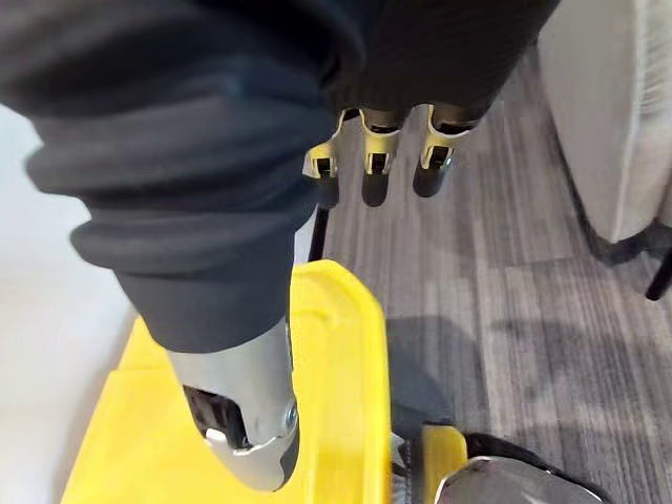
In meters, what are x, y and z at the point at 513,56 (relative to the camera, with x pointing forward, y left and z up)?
(0.072, -0.043, 0.048)

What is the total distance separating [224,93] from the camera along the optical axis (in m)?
0.044

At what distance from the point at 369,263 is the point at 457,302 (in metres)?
0.238

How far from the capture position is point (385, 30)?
0.200 feet

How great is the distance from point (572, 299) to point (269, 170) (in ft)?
2.090

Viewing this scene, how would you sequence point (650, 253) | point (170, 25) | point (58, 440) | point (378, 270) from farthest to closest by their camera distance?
point (378, 270)
point (650, 253)
point (58, 440)
point (170, 25)

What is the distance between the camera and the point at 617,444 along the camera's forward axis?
16.44 inches

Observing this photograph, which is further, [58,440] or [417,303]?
[417,303]

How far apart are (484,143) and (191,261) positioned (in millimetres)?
887

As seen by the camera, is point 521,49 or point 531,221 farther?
point 531,221

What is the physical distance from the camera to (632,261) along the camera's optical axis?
511 millimetres

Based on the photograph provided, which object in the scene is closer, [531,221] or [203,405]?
[203,405]

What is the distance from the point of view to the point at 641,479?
1.276ft

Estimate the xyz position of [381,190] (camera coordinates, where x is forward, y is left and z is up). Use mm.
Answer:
(193, -33, 45)

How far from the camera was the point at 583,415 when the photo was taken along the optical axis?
1.480 feet

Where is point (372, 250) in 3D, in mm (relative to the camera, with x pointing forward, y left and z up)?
(802, -112, 35)

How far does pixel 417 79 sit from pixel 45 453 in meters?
0.491

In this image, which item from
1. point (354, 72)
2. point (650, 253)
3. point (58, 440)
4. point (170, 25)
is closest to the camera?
point (170, 25)

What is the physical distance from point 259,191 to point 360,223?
82.8 centimetres

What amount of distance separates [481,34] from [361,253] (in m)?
0.754

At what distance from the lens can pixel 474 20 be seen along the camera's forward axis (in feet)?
0.200

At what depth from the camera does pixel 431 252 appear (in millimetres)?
711

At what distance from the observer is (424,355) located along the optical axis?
60.4 centimetres
